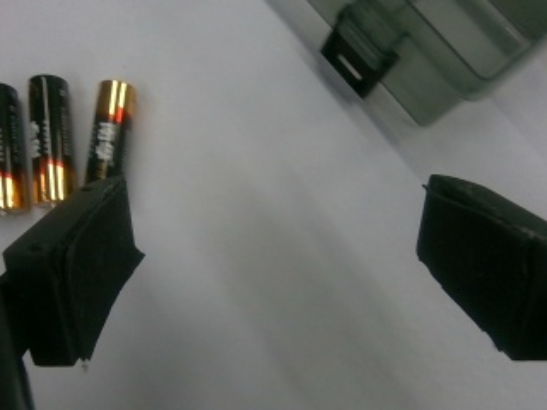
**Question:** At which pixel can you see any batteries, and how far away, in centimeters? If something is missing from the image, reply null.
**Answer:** (48, 146), 12.8 cm

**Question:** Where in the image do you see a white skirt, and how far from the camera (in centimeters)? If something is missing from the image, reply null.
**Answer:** null

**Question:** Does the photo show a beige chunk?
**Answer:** no

